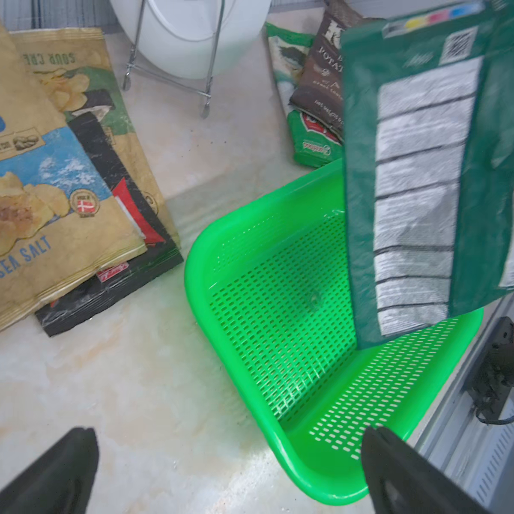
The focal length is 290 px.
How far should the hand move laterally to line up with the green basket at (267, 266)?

right 63 mm

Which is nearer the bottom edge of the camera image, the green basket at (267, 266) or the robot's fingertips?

the robot's fingertips

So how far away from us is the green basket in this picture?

385 mm

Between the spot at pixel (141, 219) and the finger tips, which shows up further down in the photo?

the finger tips

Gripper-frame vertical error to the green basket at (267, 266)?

down 81 mm

